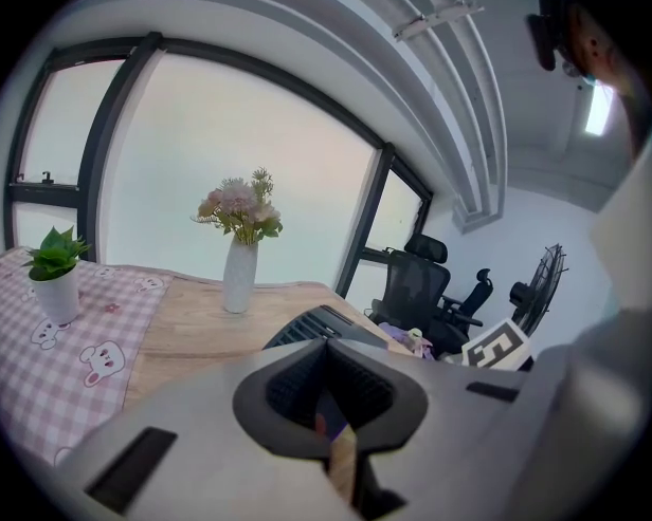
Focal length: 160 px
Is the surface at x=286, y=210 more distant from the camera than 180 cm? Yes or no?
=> No
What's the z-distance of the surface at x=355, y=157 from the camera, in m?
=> 1.039 m
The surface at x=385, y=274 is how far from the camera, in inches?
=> 63.5 in
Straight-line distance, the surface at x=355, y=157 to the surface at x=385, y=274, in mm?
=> 1142 mm
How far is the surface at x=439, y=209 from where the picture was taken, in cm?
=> 156.6 cm
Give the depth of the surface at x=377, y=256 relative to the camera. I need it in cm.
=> 141.5 cm
